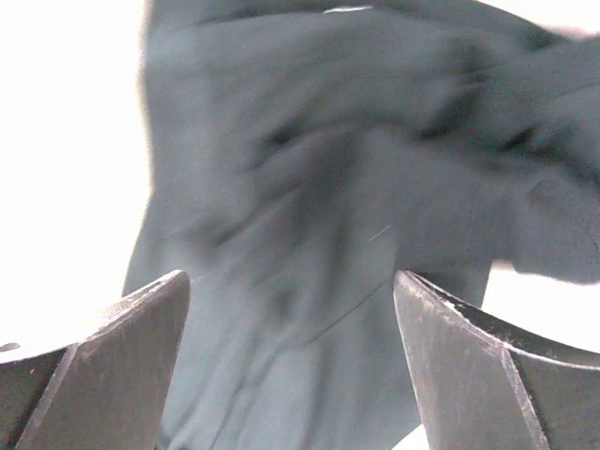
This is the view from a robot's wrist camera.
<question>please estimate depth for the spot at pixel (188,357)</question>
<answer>304 mm</answer>
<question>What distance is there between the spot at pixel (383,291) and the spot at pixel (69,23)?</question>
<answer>293 mm</answer>
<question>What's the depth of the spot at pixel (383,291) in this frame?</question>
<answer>230 mm</answer>
